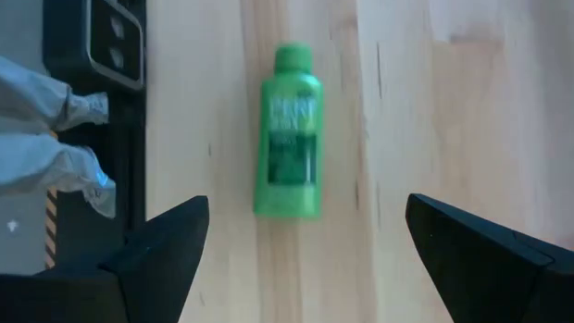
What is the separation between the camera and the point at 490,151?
0.182 m

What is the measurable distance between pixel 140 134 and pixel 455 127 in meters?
0.198

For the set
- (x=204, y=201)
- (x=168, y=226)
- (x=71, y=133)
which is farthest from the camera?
(x=71, y=133)

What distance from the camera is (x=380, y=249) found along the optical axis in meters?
0.182

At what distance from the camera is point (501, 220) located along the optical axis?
0.586 feet

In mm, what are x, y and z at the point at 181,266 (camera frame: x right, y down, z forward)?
(-29, 29, 84)

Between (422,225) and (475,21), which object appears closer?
(422,225)

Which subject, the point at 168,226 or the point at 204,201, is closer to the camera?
the point at 168,226

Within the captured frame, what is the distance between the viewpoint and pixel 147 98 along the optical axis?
0.197m

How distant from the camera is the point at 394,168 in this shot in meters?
0.185

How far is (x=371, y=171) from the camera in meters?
0.185

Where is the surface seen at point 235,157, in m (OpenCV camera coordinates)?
(-0.033, -0.002, 0.192)

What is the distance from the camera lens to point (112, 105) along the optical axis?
18.2 centimetres

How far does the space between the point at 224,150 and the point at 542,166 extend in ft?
0.636

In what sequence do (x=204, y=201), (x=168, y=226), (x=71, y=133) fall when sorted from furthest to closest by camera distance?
(x=71, y=133) → (x=204, y=201) → (x=168, y=226)

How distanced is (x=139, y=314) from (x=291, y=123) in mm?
114

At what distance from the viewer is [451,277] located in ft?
0.287

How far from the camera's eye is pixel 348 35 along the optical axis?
194mm

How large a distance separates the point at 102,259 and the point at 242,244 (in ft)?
0.424

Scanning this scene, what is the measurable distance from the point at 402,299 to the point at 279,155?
0.114 metres

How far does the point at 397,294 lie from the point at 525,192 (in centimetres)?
9.8

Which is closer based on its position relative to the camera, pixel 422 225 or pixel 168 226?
pixel 168 226

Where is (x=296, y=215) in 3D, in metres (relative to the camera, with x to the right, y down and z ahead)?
(0.005, 0.029, 0.162)
